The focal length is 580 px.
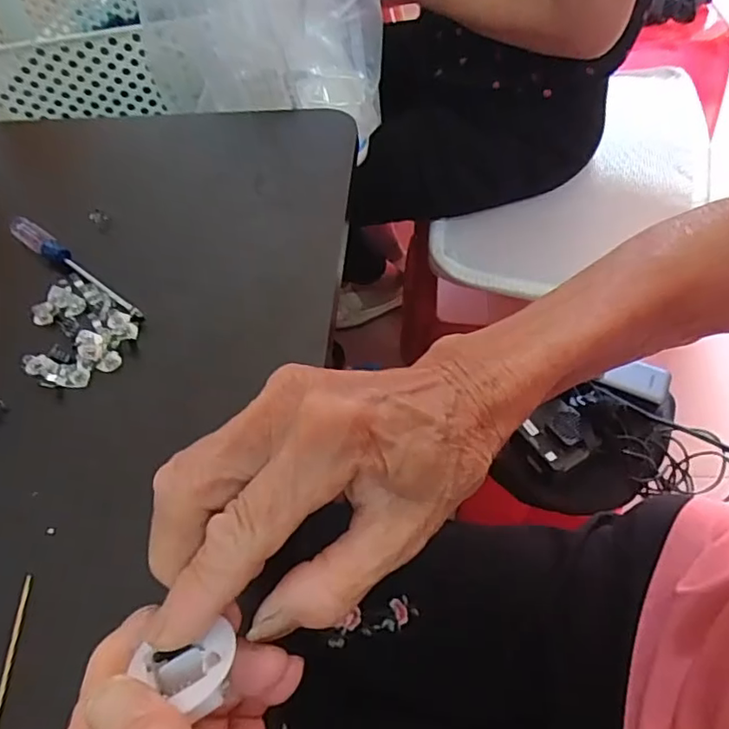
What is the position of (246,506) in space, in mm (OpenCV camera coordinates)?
(-35, 43, 175)

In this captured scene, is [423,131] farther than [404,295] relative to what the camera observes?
No

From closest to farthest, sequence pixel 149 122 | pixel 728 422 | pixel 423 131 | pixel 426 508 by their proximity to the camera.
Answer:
pixel 426 508, pixel 149 122, pixel 423 131, pixel 728 422

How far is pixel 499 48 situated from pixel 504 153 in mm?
178

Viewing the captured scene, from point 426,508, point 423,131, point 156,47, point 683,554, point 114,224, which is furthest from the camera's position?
point 423,131

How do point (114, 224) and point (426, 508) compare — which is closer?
point (426, 508)

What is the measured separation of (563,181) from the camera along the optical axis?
86.7cm

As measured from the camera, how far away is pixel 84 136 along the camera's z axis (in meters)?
0.51

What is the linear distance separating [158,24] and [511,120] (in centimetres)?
45.1

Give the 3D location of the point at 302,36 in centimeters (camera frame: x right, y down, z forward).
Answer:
(-6.0, -31.5, 54.8)

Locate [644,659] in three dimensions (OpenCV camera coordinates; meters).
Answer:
(0.155, 0.163, 0.319)

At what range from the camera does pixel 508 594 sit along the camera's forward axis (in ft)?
1.27

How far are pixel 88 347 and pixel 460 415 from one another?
0.707ft

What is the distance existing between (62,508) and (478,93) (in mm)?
698

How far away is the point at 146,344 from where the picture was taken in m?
0.79

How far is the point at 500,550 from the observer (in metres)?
0.40

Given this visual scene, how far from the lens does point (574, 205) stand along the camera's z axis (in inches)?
32.58

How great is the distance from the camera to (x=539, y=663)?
36.7 cm

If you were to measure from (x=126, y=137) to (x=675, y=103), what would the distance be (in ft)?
3.22

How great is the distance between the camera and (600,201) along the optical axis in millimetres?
823

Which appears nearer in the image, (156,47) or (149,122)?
(149,122)

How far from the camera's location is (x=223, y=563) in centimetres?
17.3

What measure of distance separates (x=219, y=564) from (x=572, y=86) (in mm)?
740
